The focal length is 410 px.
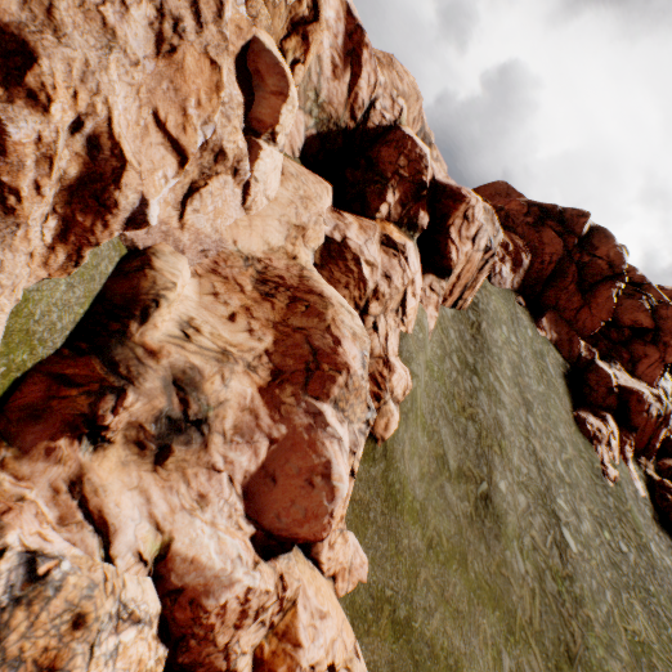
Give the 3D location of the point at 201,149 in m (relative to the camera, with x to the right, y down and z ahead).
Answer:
(-3.23, -4.52, 9.74)

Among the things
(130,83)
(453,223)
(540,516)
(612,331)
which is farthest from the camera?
(612,331)

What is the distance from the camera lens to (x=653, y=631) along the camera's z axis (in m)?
26.2

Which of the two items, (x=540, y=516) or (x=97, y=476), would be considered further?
(x=540, y=516)

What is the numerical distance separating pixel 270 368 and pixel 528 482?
2080cm

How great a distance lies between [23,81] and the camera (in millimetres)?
4935

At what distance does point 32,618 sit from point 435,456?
15372 mm

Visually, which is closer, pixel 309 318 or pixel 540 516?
pixel 309 318

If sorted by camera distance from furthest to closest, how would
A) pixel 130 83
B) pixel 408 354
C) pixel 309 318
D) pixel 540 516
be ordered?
pixel 540 516, pixel 408 354, pixel 309 318, pixel 130 83

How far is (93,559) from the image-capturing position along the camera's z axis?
6.29 m

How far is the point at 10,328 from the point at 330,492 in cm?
636

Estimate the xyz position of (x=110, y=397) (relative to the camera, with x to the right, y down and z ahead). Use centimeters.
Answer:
(-362, 95, 685)

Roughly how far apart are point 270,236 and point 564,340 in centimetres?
3714

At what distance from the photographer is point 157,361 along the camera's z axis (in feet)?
25.3

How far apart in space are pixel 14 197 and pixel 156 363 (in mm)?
3336

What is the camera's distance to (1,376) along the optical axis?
6464 mm

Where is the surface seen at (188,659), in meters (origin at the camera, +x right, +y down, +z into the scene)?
(-2.52, 5.53, 7.63)

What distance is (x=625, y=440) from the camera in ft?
125

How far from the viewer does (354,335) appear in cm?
1115

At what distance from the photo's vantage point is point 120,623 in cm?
623

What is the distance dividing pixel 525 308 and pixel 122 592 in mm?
38101

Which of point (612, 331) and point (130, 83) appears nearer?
point (130, 83)

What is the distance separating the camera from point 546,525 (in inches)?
929
